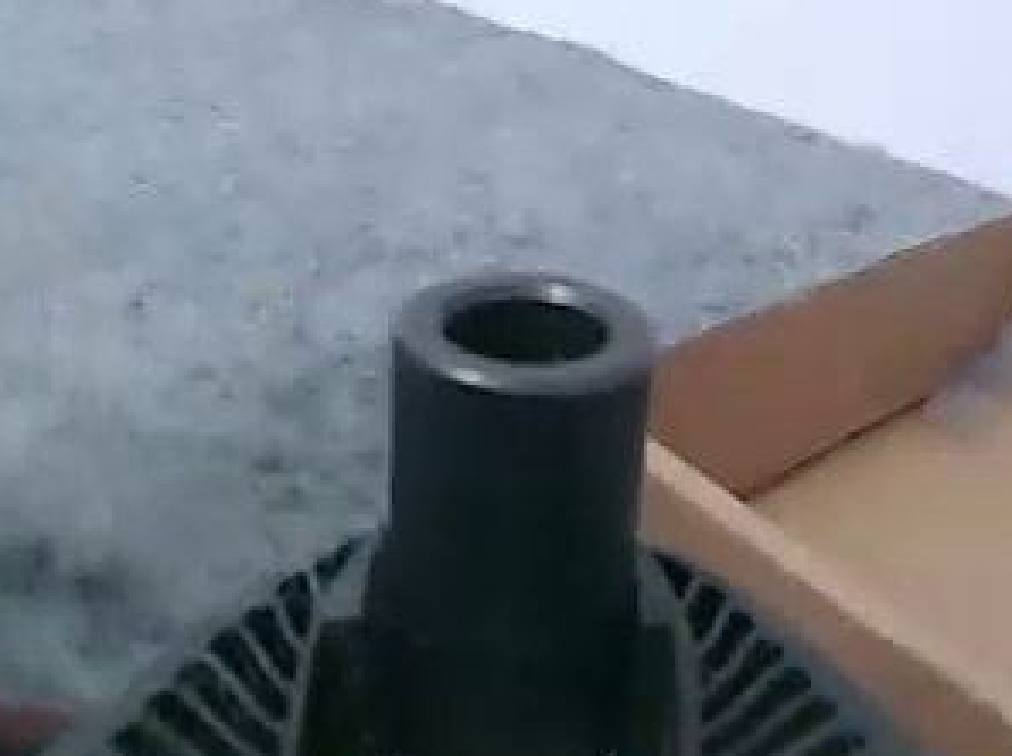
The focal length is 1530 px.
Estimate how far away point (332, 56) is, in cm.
47.9
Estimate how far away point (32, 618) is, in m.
0.233
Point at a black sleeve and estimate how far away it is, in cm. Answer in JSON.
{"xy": [509, 468], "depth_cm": 10.5}
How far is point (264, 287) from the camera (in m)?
0.343
